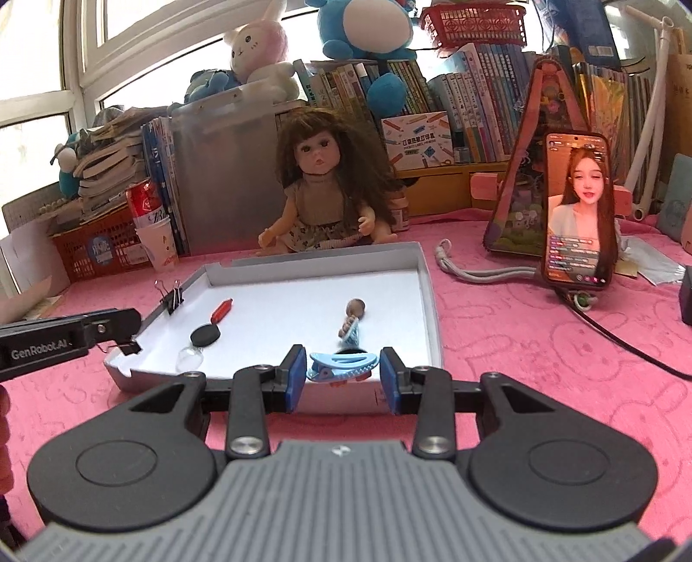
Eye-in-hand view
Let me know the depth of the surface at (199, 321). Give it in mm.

360

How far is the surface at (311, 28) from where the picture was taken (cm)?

57.4

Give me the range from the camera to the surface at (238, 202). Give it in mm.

591

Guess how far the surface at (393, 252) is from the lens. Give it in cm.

39.5

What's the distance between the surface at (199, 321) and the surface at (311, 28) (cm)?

66.0

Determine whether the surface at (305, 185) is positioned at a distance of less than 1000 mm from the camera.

Yep

